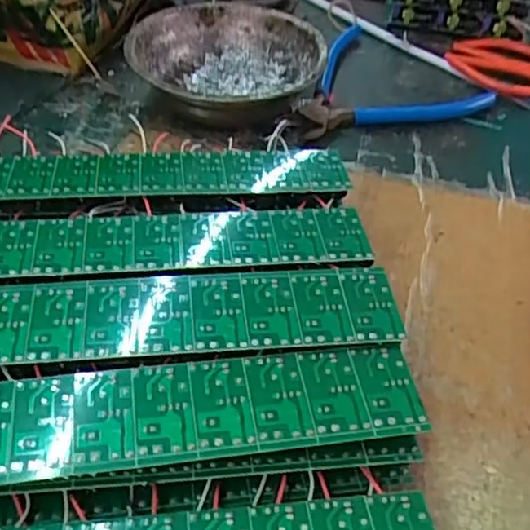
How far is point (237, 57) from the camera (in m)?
0.403
